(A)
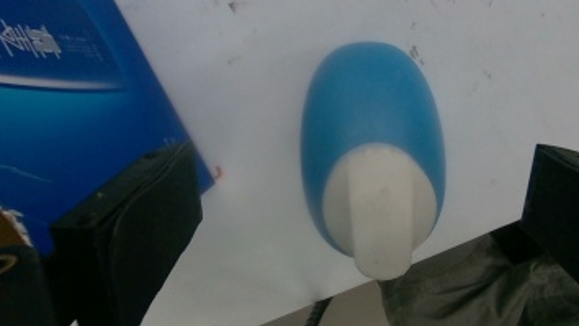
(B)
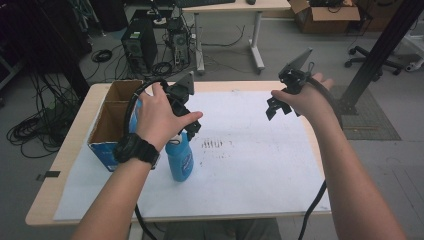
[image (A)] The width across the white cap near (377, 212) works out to 0.031 m.
